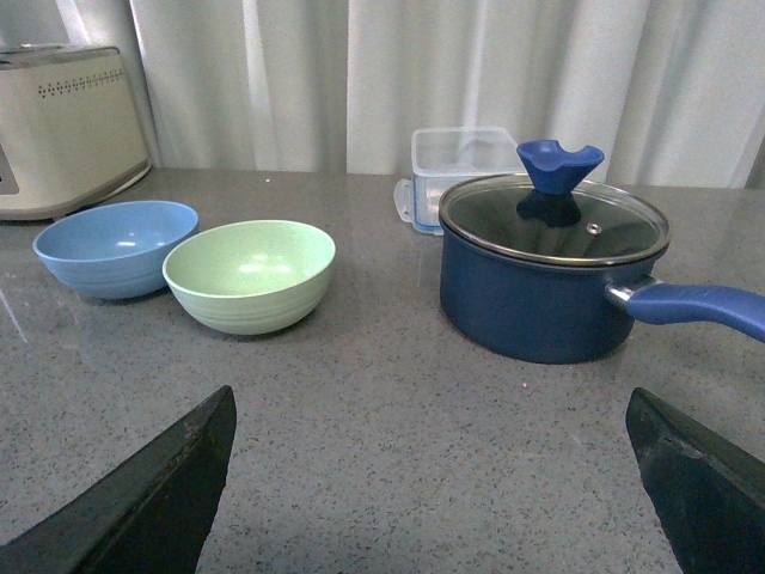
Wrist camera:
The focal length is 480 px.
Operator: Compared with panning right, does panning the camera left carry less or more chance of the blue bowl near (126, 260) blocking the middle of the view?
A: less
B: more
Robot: B
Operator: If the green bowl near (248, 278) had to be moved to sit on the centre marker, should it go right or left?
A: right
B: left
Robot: A
